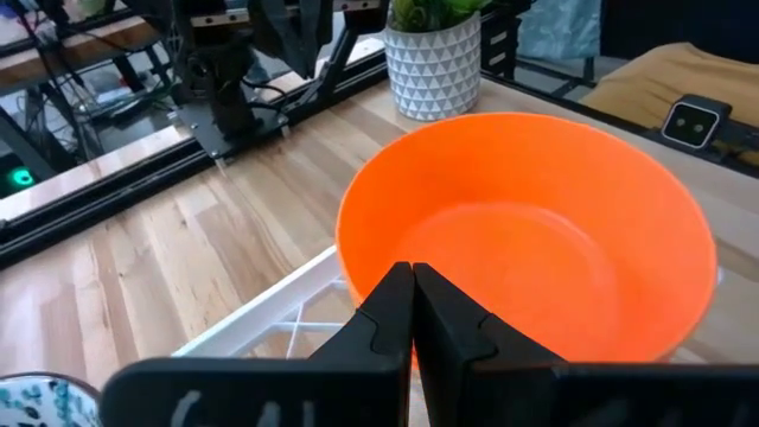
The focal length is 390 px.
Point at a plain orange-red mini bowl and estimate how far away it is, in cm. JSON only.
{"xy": [510, 197], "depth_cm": 18.5}
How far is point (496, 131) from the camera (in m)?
0.174
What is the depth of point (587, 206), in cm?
16.7
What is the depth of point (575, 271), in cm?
16.3
